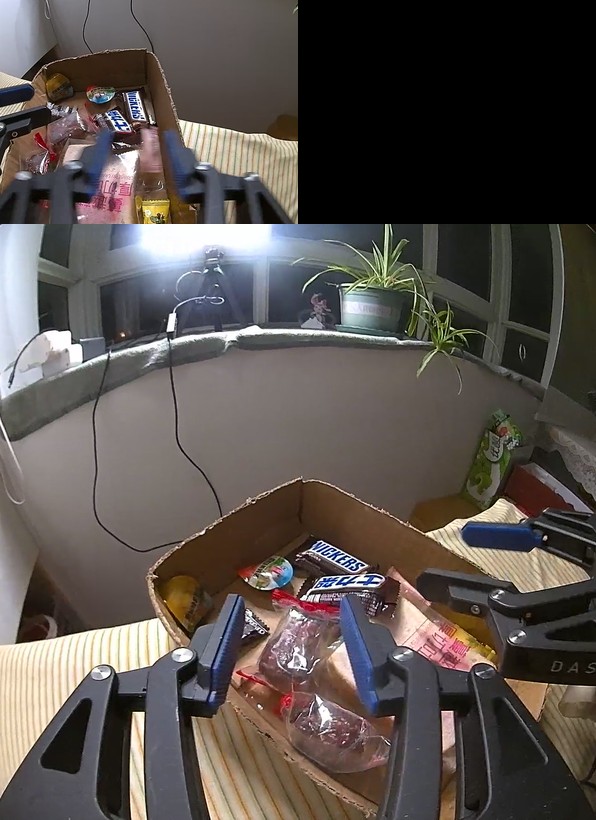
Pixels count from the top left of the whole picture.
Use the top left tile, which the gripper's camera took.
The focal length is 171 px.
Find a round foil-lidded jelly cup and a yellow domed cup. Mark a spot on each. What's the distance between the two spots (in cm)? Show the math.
Round foil-lidded jelly cup: at (100, 94), depth ≈ 23.3 cm
Yellow domed cup: at (58, 87), depth ≈ 24.1 cm
Difference across the image ≈ 7.0 cm
Depth difference = 24.1 − 23.3 = 0.8 cm
Straight-line distance = √(difference across the image² + depth difference²) = √(7.0² + 0.8²) = 7.0 cm
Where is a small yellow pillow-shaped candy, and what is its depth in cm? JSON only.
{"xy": [155, 221], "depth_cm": 12.4}
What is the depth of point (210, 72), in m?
0.495
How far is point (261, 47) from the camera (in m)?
0.367
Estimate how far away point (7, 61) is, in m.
0.452
